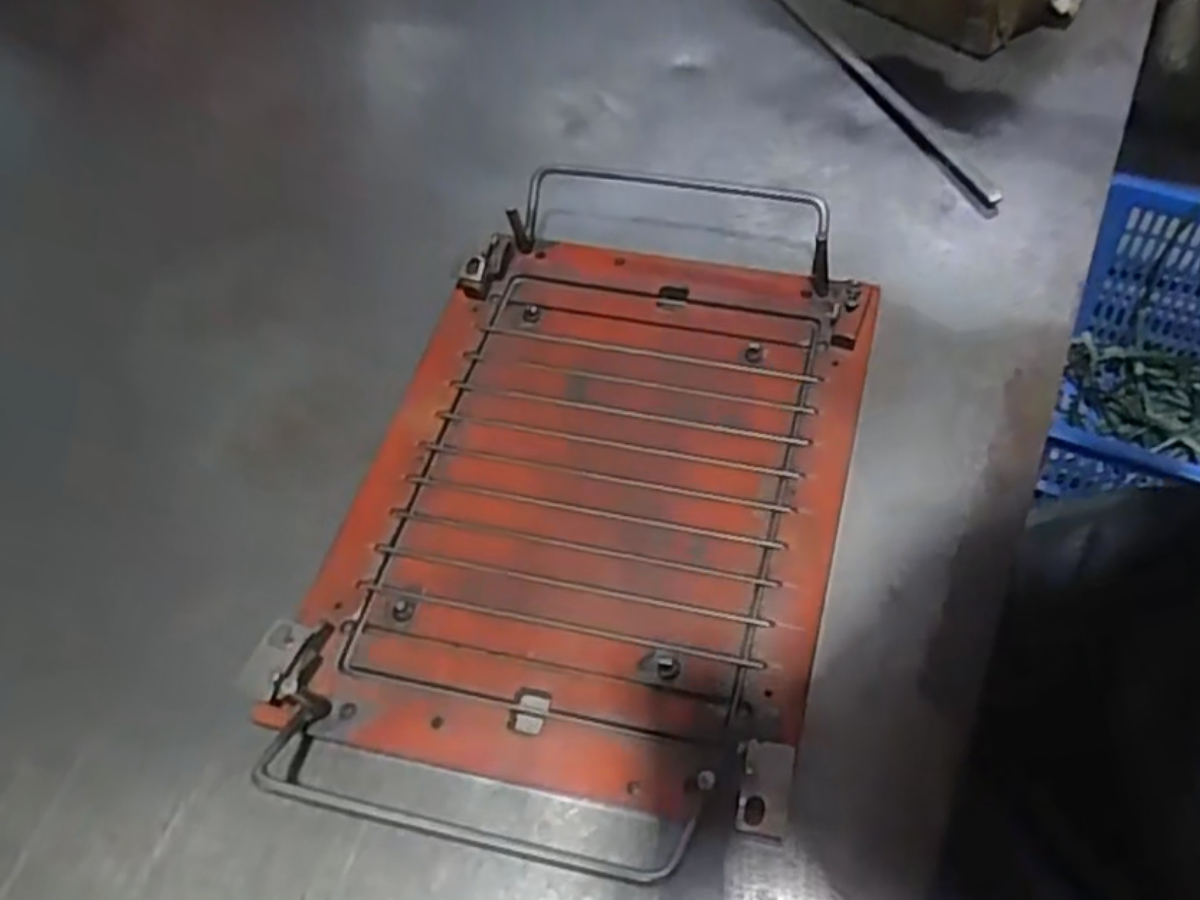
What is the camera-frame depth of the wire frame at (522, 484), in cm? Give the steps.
Edges: (624, 172), (499, 853)
Real span parallel to the image plane ~ 34.5 cm
Apparent span = sqrt((624 - 499)**2 + (853 - 172)**2) = 692 px
Focal length ~ 930 px
Depth = focal length * real span / apparent span = 930 * 34.5 / 692 = 46.4 cm
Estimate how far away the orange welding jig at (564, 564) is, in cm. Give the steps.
Edges: (636, 251), (512, 785)
Real span parallel to the image plane ~ 27.3 cm
Apparent span = sqrt((636 - 512)**2 + (785 - 251)**2) = 548 px
Depth = focal length * real span / apparent span = 930 * 27.3 / 548 = 46.3 cm
